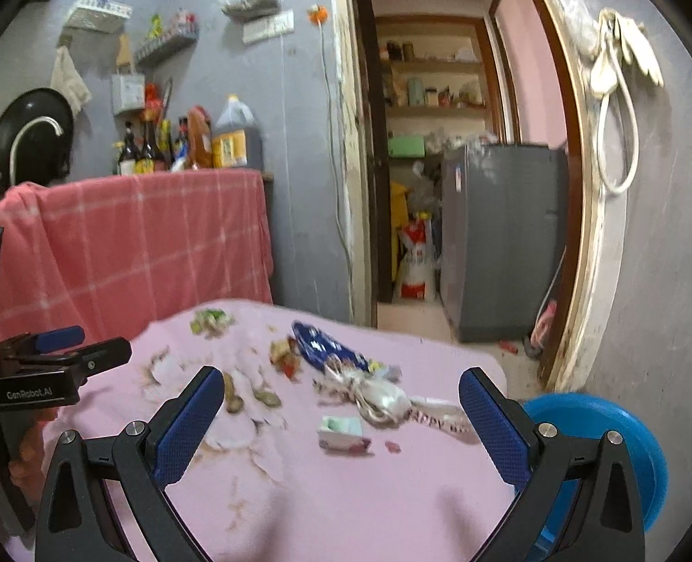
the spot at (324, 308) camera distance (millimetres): 820
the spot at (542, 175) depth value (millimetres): 852
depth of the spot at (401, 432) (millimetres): 210
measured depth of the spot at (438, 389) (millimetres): 262
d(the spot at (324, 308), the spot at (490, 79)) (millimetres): 1881
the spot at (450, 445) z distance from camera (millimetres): 192
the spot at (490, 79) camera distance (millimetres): 1367
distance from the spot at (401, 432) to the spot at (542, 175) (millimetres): 1109
